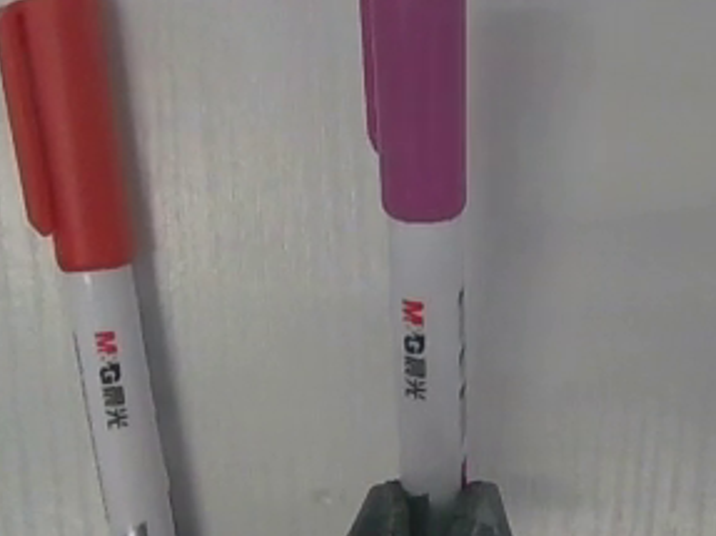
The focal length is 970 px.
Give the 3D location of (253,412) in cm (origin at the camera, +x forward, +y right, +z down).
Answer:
(16.1, -1.7, 2.4)

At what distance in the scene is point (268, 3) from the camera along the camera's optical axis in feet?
0.501

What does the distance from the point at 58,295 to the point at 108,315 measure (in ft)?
0.042

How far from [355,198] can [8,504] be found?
0.250ft

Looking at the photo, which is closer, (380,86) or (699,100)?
(380,86)

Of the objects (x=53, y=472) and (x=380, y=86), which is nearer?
(x=380, y=86)

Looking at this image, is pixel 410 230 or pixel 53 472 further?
pixel 53 472

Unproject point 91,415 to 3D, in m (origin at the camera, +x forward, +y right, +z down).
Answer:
(0.155, -0.040, 0.023)

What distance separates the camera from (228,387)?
0.161 meters

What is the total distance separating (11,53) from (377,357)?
0.227 ft

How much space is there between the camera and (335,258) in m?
0.157

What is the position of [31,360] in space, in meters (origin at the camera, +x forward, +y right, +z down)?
(0.162, -0.051, 0.015)

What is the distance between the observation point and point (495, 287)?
0.514ft

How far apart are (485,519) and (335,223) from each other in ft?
0.185

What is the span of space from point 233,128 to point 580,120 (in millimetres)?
54

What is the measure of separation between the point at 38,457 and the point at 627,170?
0.106 meters

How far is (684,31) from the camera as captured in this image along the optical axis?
0.492ft

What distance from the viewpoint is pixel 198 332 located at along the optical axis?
16.0 centimetres

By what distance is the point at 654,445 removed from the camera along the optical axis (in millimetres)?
159

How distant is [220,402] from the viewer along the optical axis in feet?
0.530

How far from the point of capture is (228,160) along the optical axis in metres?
0.156
